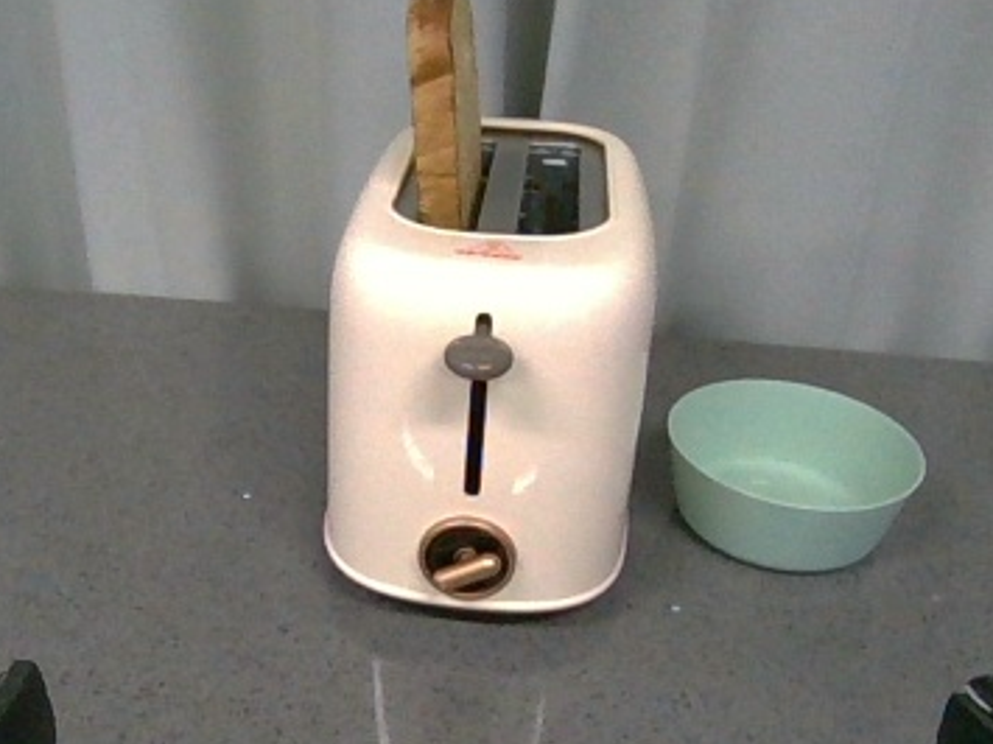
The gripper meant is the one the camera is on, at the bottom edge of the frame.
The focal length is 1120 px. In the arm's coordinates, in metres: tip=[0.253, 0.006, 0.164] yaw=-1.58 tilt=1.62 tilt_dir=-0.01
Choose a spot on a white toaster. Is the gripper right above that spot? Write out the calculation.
White toaster: at (490, 345)
Going straight down, the gripper lands: below the picture
Gap right in the picture ≈ 0.030 m
Gap up in the picture ≈ 0.286 m
Picture right, in the arm's axes = (cos(yaw), sin(yaw)) = (cos(-1.58), sin(-1.58)) = (-0.009, -1.000)
Picture up, in the arm's axes = (-sin(yaw), cos(yaw)) = (1.000, -0.009)
Move = gap right · picture right + gap up · picture up = 0.030 · (-0.009, -1.000) + 0.286 · (1.000, -0.009) = (0.286, -0.033) m
Target = tip + move = (0.253, 0.006) + (0.286, -0.033) = (0.539, -0.027) m
Length of the move = √(0.286² + (-0.033)²) = 0.288 m
Lined up (within 0.02 m)? 0.288 ≥ 0.02, so no
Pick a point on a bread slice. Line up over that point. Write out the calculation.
Bread slice: at (440, 26)
Going straight down, the gripper lands: below the picture
Gap right in the picture ≈ 0.012 m
Gap up in the picture ≈ 0.393 m
Picture right, in the arm's axes = (cos(yaw), sin(yaw)) = (cos(-1.58), sin(-1.58)) = (-0.009, -1.000)
Picture up, in the arm's axes = (-sin(yaw), cos(yaw)) = (1.000, -0.009)
Move = gap right · picture right + gap up · picture up = 0.012 · (-0.009, -1.000) + 0.393 · (1.000, -0.009) = (0.393, -0.016) m
Target = tip + move = (0.253, 0.006) + (0.393, -0.016) = (0.646, -0.010) m
Length of the move = √(0.393² + (-0.016)²) = 0.393 m
Lined up before moving (within 0.02 m)? 0.393 ≥ 0.02, so no
